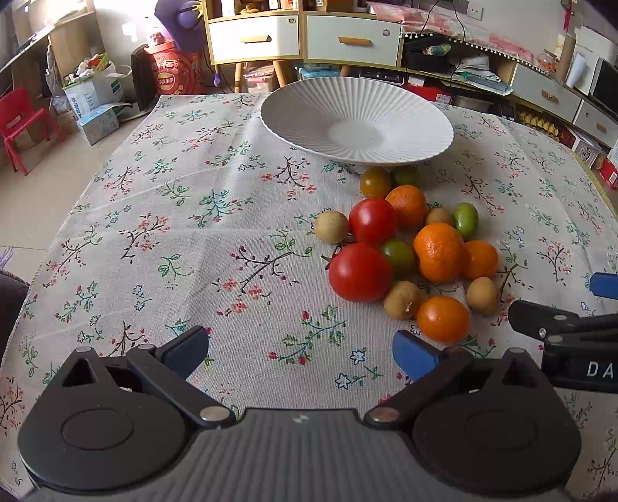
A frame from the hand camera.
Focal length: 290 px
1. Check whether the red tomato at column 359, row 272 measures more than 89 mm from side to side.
No
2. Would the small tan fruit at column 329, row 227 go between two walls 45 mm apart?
Yes
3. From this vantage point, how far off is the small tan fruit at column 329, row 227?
About 205 mm
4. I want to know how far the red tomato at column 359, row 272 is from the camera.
About 171 mm
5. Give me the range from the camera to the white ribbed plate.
About 318 mm
